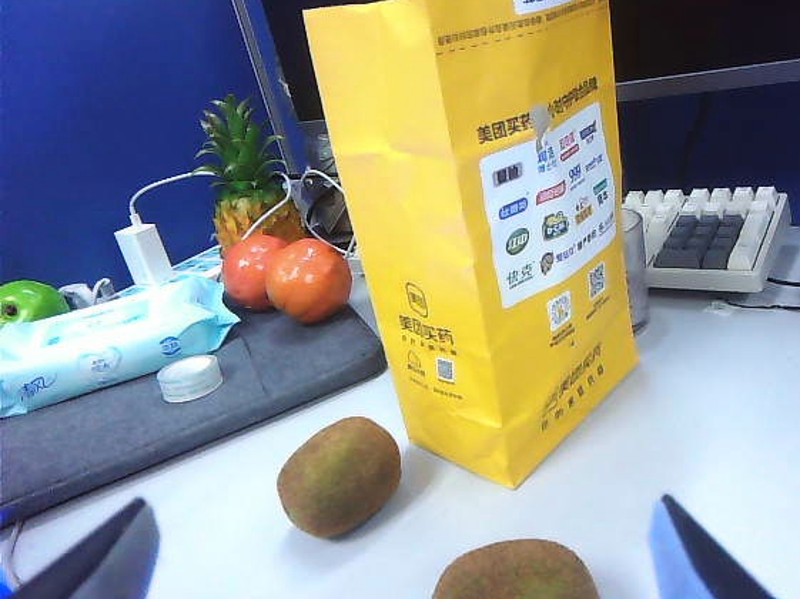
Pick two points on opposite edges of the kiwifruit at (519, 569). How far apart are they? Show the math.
Physical span ≈ 6.0 cm
Opposite edges: (445, 569), (586, 569)
Span in pixels = 586 − 445 = 141 px
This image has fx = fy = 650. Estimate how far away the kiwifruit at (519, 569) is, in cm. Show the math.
Depth = focal length × physical span ÷ span in pixels = 650 × 6.0 ÷ 141 = 27.7 cm
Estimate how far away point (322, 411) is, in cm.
50.6
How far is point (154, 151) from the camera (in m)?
0.835
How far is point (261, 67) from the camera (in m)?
0.925
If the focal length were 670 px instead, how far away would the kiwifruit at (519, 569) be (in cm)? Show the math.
Depth = focal length × physical span ÷ span in pixels = 670 × 6.0 ÷ 141 = 28.5 cm
